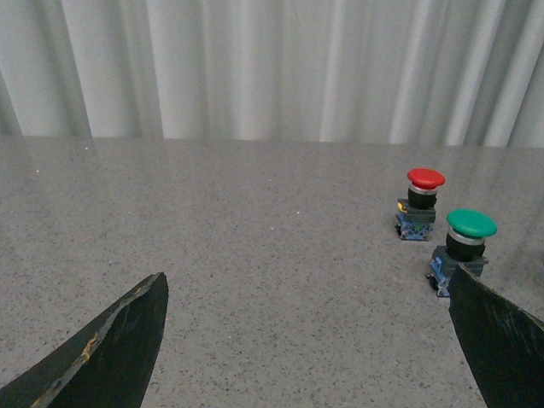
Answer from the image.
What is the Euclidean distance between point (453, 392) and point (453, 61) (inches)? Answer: approx 23.8 in
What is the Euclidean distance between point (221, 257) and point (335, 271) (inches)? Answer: approx 4.6 in
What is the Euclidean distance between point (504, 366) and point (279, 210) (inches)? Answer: approx 14.5 in
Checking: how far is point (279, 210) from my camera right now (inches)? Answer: Roughly 17.4 in from the viewpoint.
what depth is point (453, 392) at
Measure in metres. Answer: Estimated at 0.229 m.
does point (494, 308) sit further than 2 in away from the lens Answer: yes
